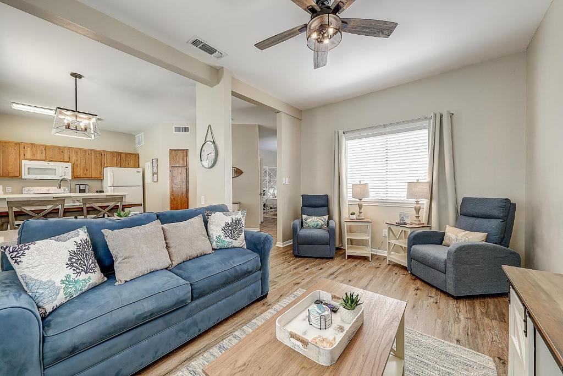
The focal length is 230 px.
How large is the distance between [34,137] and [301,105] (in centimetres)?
614

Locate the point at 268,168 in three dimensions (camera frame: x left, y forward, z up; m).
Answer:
(0.56, 9.84, 0.85)

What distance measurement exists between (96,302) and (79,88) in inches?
158

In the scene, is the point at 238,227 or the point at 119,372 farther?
the point at 238,227

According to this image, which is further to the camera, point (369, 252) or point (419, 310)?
point (369, 252)

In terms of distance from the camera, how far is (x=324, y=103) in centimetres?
444

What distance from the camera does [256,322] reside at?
2.02m

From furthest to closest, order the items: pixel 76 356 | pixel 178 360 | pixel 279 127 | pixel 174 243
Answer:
pixel 279 127, pixel 174 243, pixel 178 360, pixel 76 356

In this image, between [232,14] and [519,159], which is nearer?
[232,14]

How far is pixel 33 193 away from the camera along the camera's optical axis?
193 inches

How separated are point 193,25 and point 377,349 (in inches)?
118

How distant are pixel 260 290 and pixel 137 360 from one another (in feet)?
3.77

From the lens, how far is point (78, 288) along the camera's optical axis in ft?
4.78

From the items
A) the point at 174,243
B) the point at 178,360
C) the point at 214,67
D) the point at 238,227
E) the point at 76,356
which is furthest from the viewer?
the point at 214,67

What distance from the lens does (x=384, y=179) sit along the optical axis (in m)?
3.89

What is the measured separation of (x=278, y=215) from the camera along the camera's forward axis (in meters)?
4.58

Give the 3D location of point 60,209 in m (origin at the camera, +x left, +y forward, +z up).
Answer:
(2.95, 3.06, -0.29)

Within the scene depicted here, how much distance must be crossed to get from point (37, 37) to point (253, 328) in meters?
3.77

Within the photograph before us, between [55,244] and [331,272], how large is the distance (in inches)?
112

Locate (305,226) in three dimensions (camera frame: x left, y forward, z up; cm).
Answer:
(-43, 416, -70)

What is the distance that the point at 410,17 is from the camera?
7.22 ft

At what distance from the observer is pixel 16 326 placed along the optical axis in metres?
1.05

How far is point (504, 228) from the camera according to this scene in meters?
2.54
